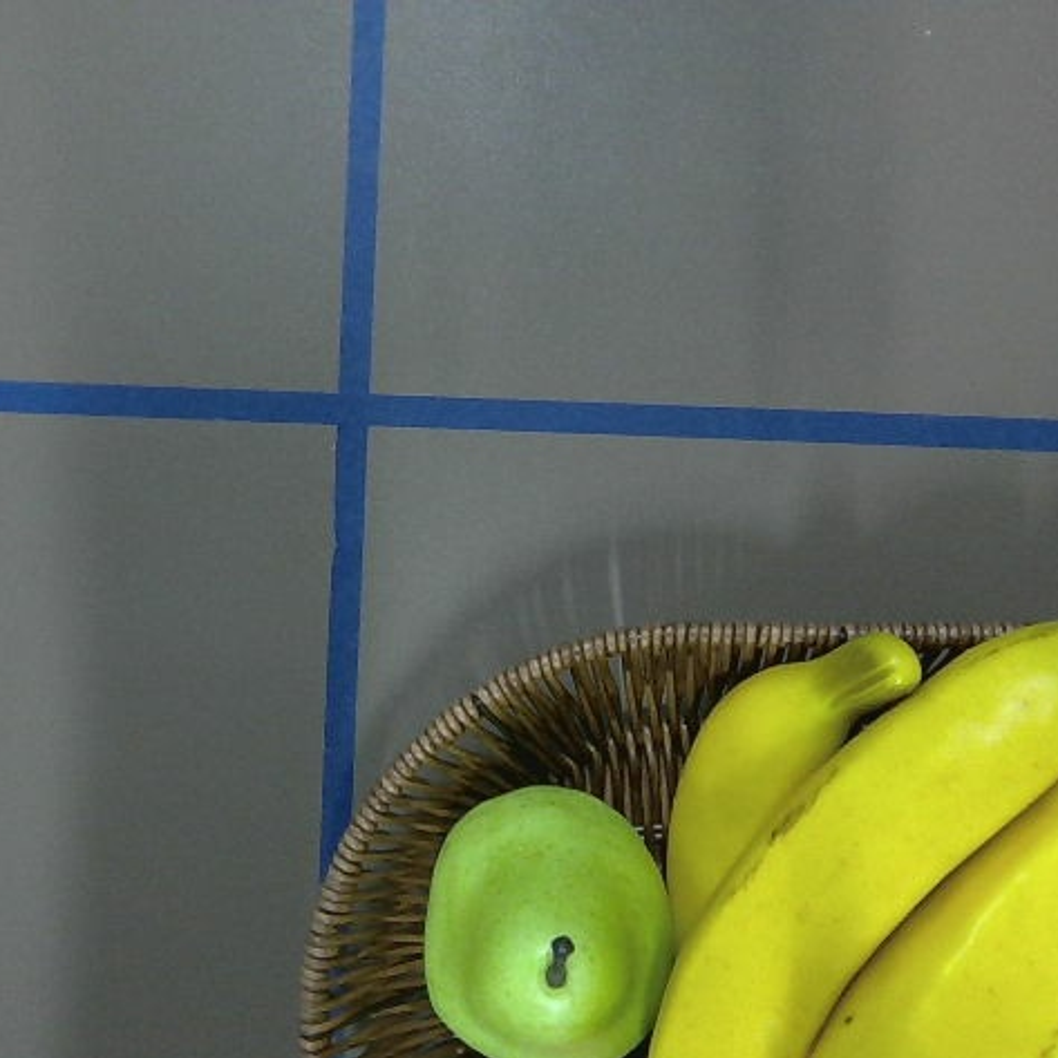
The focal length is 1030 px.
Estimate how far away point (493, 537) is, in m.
0.331
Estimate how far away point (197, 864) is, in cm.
33.8
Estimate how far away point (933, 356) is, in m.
0.325
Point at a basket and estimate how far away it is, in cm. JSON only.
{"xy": [602, 714], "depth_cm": 31.4}
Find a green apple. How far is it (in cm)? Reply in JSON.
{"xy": [549, 949], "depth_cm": 24.0}
